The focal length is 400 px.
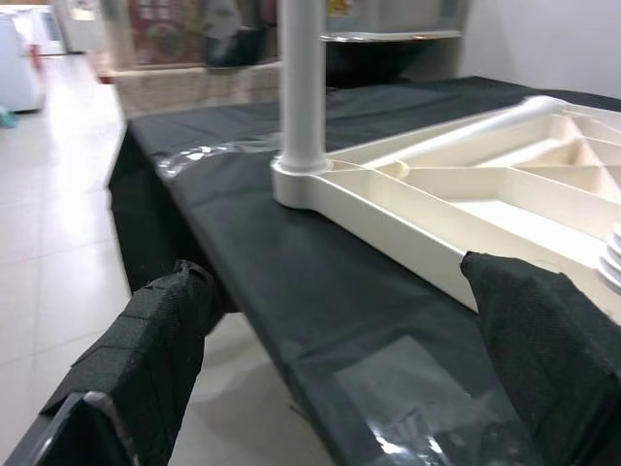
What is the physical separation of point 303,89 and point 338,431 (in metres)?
0.26

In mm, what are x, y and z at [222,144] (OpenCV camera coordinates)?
(-126, -120, 532)

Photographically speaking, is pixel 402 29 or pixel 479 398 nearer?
pixel 479 398

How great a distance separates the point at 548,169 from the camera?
38.6cm

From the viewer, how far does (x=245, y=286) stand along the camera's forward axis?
284 millimetres

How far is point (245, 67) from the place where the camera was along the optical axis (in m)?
1.16

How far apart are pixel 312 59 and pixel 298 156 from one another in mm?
84

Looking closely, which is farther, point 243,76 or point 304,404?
point 243,76

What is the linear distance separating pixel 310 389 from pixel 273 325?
5.2 centimetres

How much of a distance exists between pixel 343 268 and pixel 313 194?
96 millimetres

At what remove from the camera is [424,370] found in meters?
0.22

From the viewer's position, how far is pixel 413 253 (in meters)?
0.29

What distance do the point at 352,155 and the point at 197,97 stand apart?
85.8 cm

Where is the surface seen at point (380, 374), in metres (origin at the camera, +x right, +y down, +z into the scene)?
(0.035, 0.078, 0.217)

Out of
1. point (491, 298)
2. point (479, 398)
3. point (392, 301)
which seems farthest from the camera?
point (392, 301)

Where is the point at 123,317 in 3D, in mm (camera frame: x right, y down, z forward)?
(-37, 16, 76)

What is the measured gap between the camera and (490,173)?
1.262 feet

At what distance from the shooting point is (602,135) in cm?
52.8

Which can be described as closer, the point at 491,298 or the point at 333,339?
the point at 491,298

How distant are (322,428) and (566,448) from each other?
151mm

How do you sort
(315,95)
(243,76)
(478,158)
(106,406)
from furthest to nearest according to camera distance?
(243,76) > (478,158) > (315,95) > (106,406)

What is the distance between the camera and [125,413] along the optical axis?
0.06m

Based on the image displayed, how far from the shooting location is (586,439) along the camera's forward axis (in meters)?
0.06
